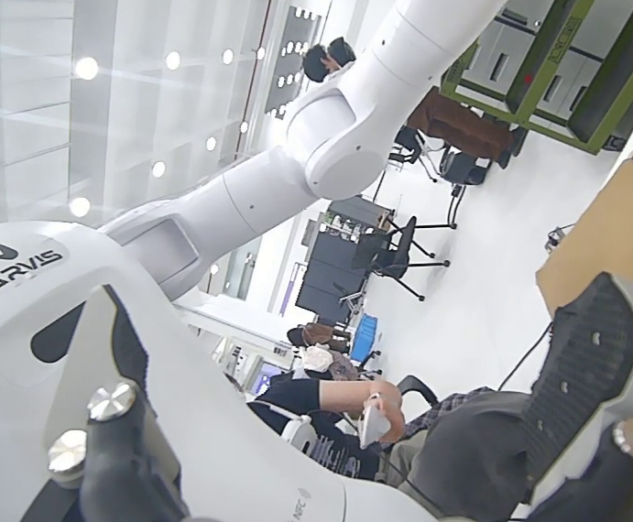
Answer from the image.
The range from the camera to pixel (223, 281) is five hundred seventy-eight centimetres.
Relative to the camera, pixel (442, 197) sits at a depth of four hundred twenty centimetres.
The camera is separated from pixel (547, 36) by one hundred fifty-four centimetres.
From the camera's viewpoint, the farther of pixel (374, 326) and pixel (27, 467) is pixel (374, 326).
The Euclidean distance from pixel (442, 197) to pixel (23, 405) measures four hundred twenty-one centimetres.
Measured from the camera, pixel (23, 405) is twenty-seven centimetres away.
